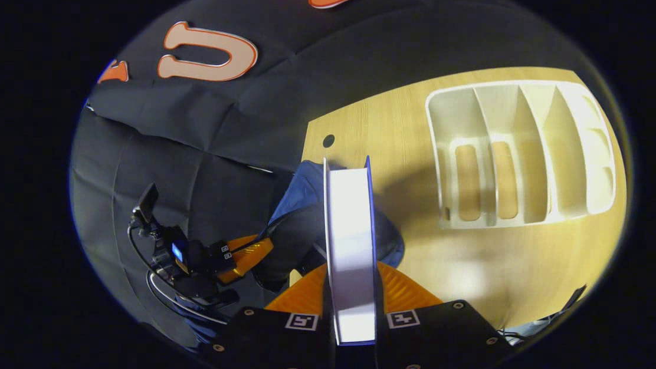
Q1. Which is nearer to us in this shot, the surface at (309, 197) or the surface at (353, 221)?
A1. The surface at (353, 221).

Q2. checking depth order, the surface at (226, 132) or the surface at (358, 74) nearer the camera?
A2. The surface at (358, 74).

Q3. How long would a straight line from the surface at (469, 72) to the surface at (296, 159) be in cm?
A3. Around 86.7cm.

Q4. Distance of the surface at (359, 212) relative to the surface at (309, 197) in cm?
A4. Around 38.6cm.

